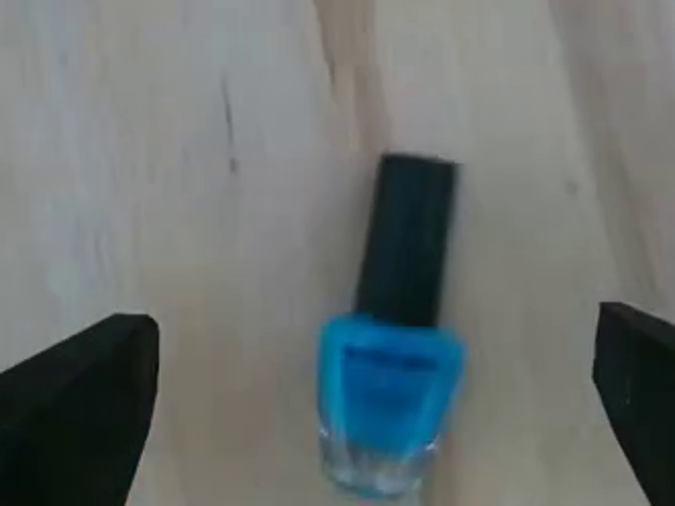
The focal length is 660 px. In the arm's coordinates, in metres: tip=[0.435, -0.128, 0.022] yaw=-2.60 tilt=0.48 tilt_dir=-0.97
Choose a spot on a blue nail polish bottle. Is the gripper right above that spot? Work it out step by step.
Blue nail polish bottle: pixel (392, 356)
Where the gripper would land: (370, 323)
Error right in the picture ≈ 0.004 m
Error up in the picture ≈ -0.006 m
Picture right, in the arm's axes = (cos(yaw), sin(yaw)) = (cos(-2.60), sin(-2.60)) = (-0.857, -0.516)
Picture up, in the arm's axes = (-sin(yaw), cos(yaw)) = (0.516, -0.857)
Move = error right × picture right + error up × picture up = 0.004 × (-0.857, -0.516) + (-0.006) × (0.516, -0.857) = (-0.007, 0.003) m
Goal = tip + move = (0.435, -0.128) + (-0.007, 0.003) = (0.428, -0.125) m
Distance to move = √((-0.007)² + 0.003²) = 0.008 m
Lined up (within 0.02 m)? 0.008 < 0.02, so yes
